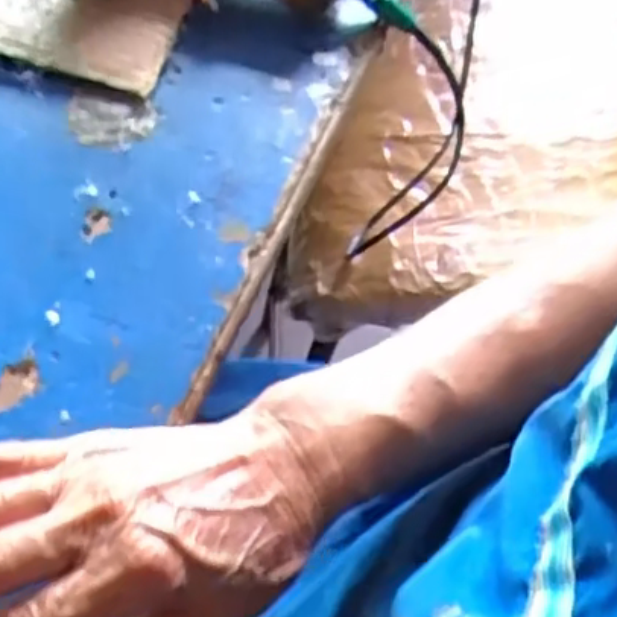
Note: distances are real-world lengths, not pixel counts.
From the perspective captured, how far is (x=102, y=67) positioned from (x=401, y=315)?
12.82 inches

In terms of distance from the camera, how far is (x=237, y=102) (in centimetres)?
41.9

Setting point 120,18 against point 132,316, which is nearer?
point 132,316

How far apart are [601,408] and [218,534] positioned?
11.1 centimetres

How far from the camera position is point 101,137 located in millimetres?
394

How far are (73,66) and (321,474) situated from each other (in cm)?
23.9

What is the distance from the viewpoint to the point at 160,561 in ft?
0.760

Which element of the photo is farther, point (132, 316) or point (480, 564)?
point (132, 316)

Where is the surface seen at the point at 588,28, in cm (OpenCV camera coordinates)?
(44.9, -44.7, 163.9)

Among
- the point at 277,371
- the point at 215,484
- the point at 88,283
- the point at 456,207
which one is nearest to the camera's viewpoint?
the point at 215,484

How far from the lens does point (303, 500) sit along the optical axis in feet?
0.899

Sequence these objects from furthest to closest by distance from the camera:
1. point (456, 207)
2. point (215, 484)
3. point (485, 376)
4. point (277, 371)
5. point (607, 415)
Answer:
point (456, 207) > point (277, 371) > point (485, 376) > point (215, 484) > point (607, 415)

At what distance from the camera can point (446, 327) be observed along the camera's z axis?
0.344 m

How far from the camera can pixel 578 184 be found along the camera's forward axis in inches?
28.70

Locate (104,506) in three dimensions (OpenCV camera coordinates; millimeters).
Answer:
(-59, 57, 239)

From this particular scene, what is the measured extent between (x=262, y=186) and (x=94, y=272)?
0.087 meters

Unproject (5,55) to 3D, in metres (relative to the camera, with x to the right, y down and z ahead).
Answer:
(-0.143, -0.117, 0.410)

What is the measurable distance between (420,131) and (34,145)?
422 mm

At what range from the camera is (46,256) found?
356 mm

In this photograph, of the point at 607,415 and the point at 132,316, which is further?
the point at 132,316

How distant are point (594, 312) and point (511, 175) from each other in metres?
0.414

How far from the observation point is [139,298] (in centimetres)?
34.7

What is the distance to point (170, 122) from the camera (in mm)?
404
